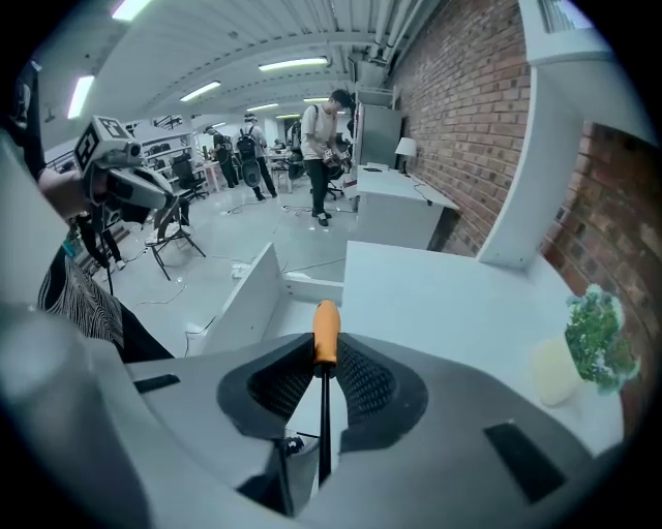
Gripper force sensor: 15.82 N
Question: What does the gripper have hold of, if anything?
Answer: It is holding a screwdriver-like tool with an orange handle and a dark shaft.

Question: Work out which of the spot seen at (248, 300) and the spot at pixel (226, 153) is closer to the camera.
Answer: Should be the spot seen at (248, 300).

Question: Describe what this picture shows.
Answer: A gripper holds an orange-handled tool beside a white desk in a bright, busy room where several people are standing and a brick wall runs along the right.

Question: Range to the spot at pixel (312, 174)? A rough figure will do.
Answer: Roughly 1.7 metres from the viewpoint.

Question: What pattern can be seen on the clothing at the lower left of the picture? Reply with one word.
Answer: Striped

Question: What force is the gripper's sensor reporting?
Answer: The sensor is reporting a force of 15.82 N.

